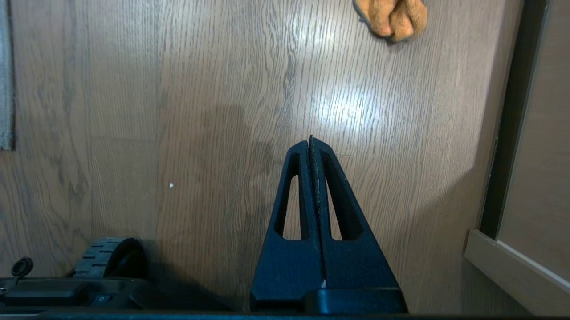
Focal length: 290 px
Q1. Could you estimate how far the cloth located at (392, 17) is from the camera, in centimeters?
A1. about 46.3 centimeters

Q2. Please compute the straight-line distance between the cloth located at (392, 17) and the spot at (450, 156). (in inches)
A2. about 10.7 inches

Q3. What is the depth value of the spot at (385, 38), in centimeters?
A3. about 50.2 centimeters

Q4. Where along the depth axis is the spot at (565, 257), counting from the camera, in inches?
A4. about 14.5 inches

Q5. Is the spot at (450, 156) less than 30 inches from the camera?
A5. yes

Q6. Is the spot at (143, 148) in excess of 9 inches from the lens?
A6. yes

